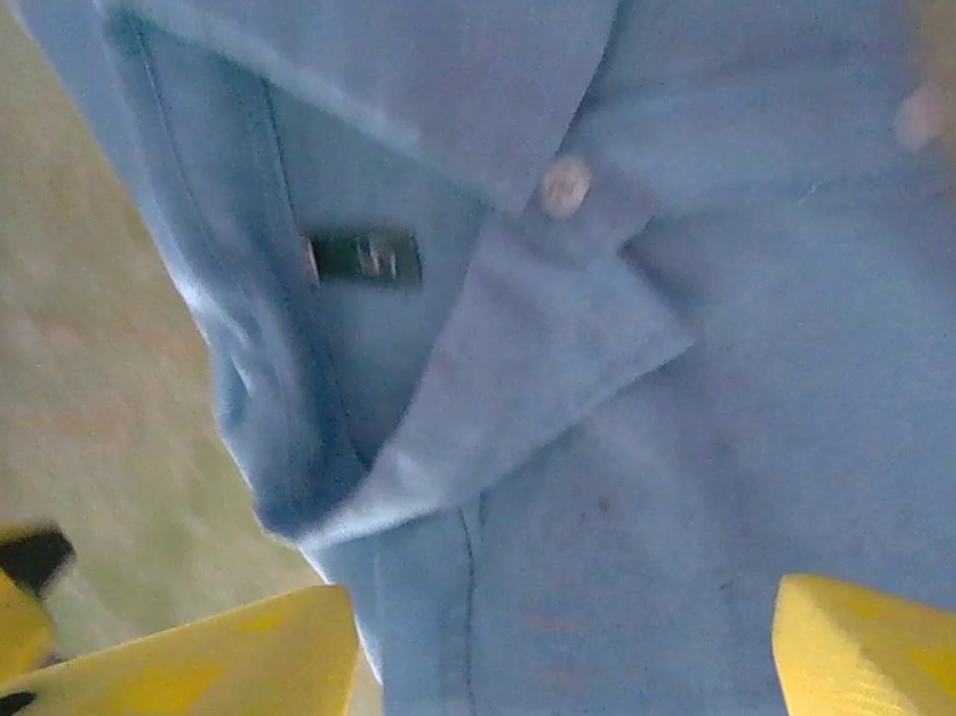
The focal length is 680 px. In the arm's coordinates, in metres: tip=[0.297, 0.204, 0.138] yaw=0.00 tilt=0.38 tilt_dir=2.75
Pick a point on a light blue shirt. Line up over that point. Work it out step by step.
Light blue shirt: at (692, 364)
Spot straight below the gripper: (686, 383)
Offset right in the image ~ 0.001 m
Offset up in the image ~ 0.005 m
Image right, in the arm's axes = (cos(yaw), sin(yaw)) = (cos(0.00), sin(0.00)) = (1.000, 0.000)
Image up, in the arm's axes = (-sin(yaw), cos(yaw)) = (0.000, 1.000)
Move = offset right * image right + offset up * image up = 0.001 * (1.000, 0.000) + 0.005 * (0.000, 1.000) = (0.001, 0.005) m
Goal = tip + move = (0.297, 0.204) + (0.001, 0.005) = (0.298, 0.209) m
Length of the move = sqrt(0.001**2 + 0.005**2) = 0.005 m
Lined up already (within 0.02 m)? 0.005 < 0.02, so yes
